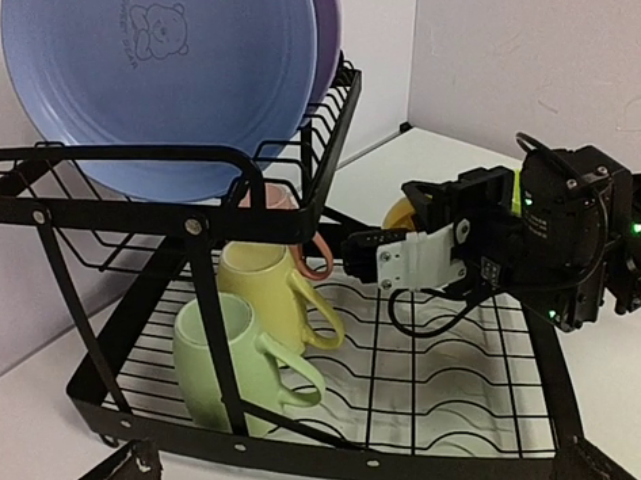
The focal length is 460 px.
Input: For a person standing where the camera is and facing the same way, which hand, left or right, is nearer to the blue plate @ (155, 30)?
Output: Left
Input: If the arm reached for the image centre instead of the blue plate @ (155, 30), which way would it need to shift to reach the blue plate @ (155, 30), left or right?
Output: Left
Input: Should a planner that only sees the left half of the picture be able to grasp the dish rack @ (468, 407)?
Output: No
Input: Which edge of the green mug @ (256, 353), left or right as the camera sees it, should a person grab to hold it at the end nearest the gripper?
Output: Right
